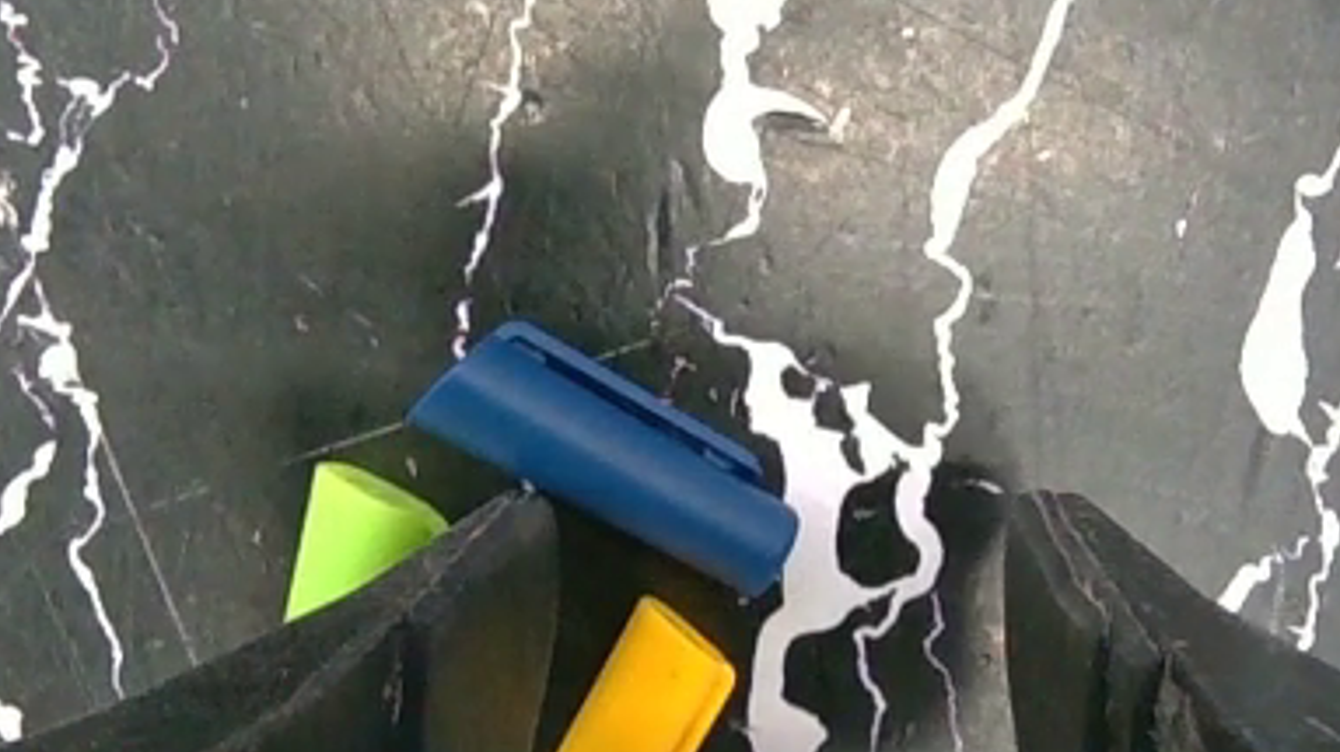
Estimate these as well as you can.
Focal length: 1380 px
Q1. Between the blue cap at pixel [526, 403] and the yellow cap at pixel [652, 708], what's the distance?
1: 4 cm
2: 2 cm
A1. 1: 4 cm

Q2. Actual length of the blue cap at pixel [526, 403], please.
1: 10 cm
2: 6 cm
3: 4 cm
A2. 3: 4 cm

